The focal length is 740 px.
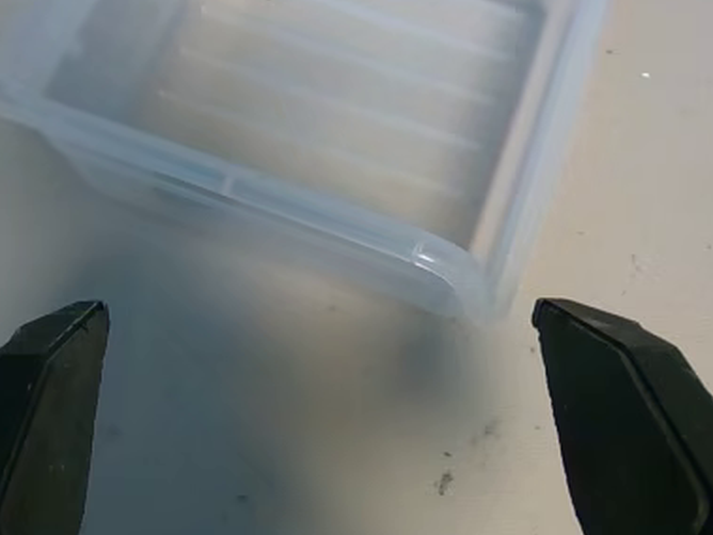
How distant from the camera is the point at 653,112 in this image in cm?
18.3

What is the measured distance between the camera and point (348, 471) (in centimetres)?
15.0

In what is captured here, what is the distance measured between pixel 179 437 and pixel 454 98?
101mm

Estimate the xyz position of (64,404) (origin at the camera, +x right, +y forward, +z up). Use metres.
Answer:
(-0.040, 0.099, -0.019)

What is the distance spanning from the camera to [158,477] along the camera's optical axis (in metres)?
0.146

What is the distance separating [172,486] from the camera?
0.146m

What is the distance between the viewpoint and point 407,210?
0.172 meters

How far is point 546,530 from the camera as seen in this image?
149 millimetres

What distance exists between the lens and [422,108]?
18.1 cm

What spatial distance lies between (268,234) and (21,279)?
5.6 cm

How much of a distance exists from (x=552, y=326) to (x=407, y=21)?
9.7 centimetres

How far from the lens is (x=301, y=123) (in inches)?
6.99

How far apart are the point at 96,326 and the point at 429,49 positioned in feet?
0.366

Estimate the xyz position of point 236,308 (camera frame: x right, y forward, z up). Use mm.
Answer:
(-26, 160, -9)

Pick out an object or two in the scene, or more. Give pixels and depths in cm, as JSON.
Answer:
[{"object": "open box", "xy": [313, 76], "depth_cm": 18.2}]
